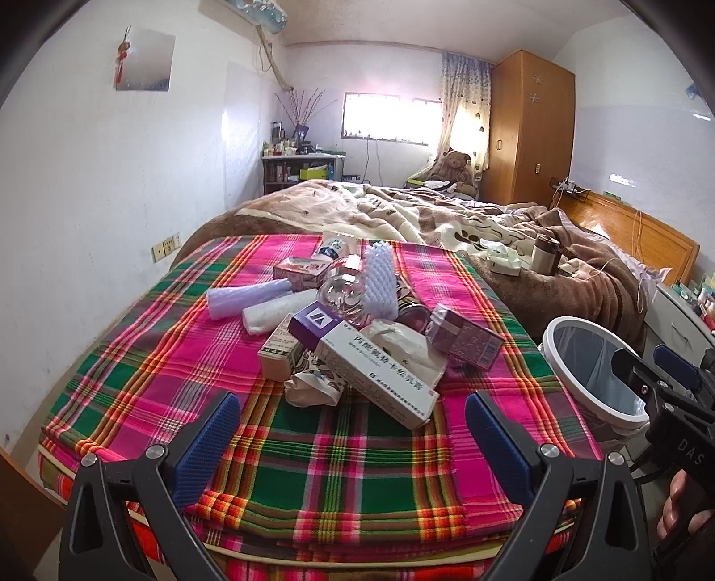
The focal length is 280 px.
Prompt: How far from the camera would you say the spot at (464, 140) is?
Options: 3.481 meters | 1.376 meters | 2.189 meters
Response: 2.189 meters

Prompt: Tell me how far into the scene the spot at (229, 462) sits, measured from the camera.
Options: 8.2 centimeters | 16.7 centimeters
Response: 16.7 centimeters

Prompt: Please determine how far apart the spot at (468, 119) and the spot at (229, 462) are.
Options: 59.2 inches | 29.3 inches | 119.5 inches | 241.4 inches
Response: 119.5 inches

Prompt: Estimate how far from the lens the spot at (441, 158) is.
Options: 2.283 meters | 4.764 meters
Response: 2.283 meters

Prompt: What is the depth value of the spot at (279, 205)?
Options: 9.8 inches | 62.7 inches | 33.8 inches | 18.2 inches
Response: 33.8 inches

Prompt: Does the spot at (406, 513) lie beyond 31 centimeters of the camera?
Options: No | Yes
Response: No

